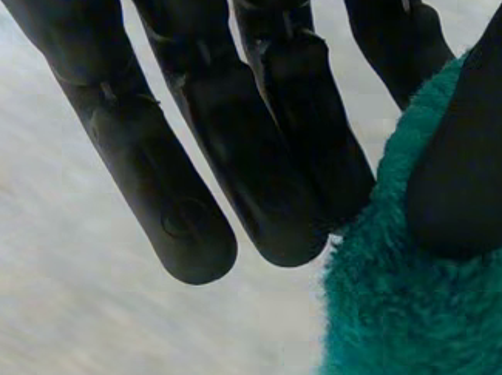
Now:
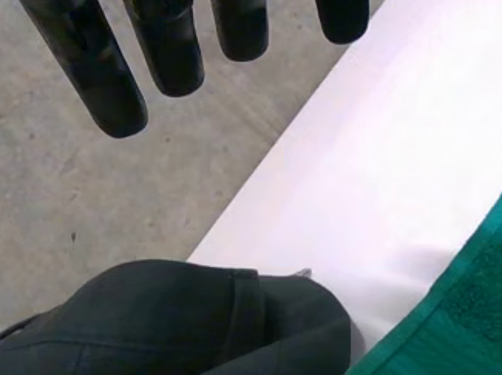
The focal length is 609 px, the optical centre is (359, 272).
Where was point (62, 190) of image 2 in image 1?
[255, 308]
